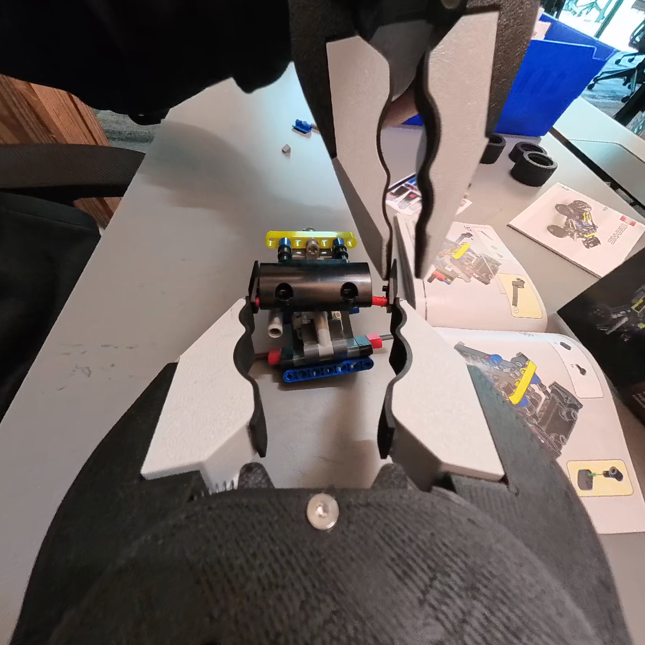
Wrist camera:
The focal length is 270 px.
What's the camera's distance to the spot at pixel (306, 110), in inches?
Roughly 15.7 in from the viewpoint.

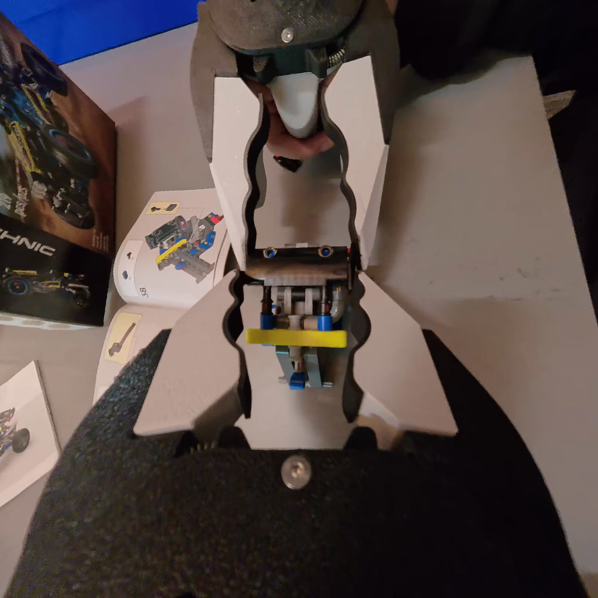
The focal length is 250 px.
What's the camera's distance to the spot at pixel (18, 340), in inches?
Roughly 10.3 in from the viewpoint.

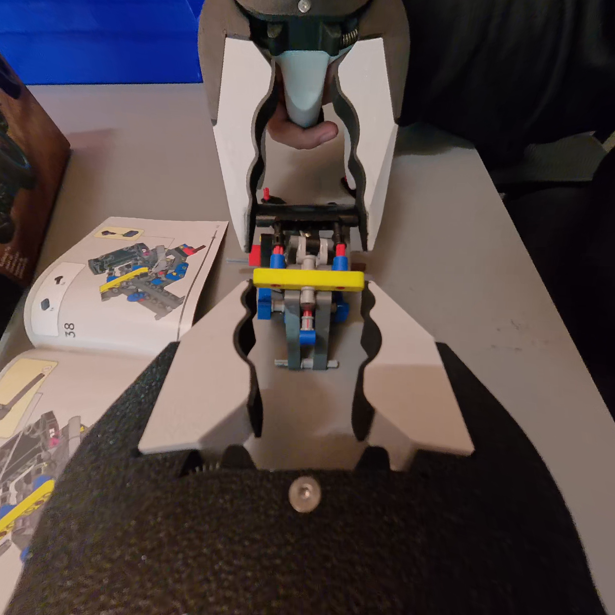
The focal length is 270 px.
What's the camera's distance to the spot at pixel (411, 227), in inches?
Roughly 9.0 in from the viewpoint.

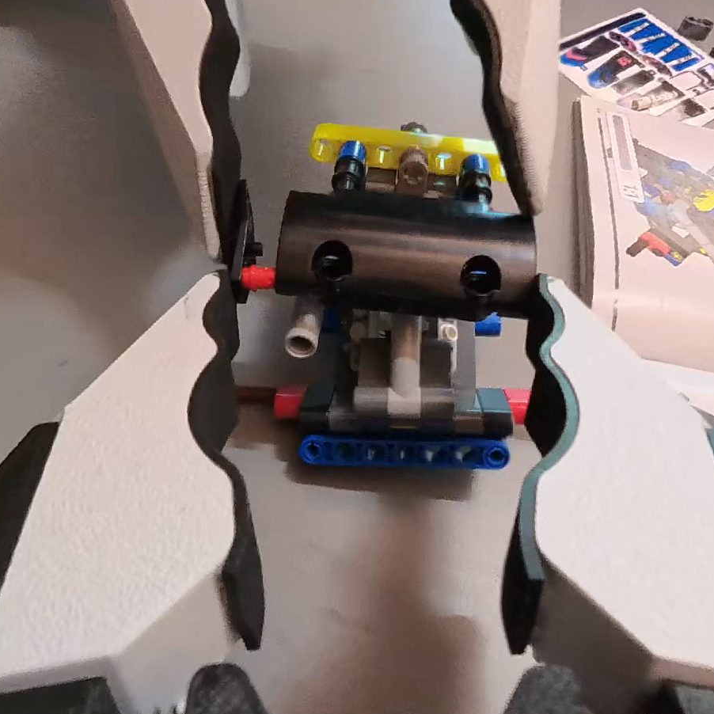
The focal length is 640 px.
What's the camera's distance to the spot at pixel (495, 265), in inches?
Roughly 5.4 in from the viewpoint.

